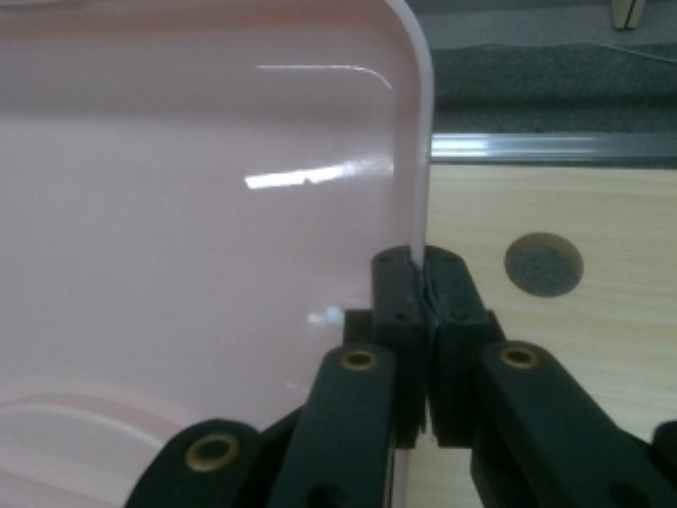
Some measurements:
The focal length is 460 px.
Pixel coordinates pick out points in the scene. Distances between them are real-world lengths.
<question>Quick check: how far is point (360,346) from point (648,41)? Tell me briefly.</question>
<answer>Straight line: 1.607 m.</answer>
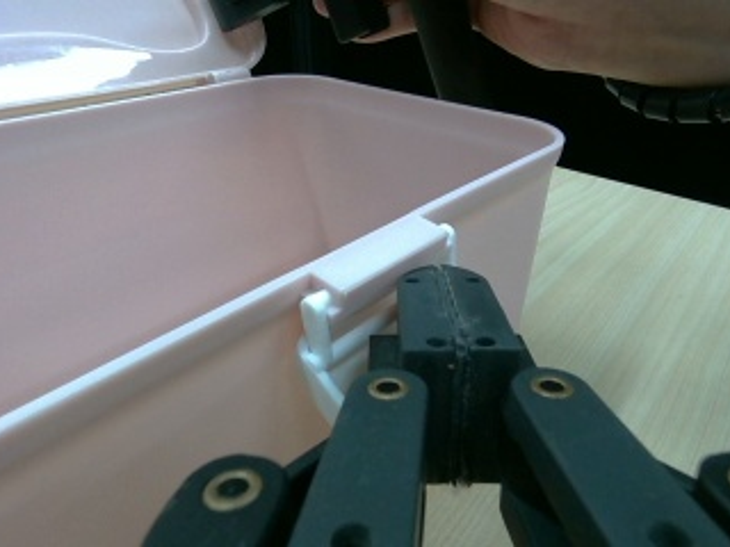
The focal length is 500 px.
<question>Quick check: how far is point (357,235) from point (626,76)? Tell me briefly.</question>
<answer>Straight line: 0.149 m.</answer>
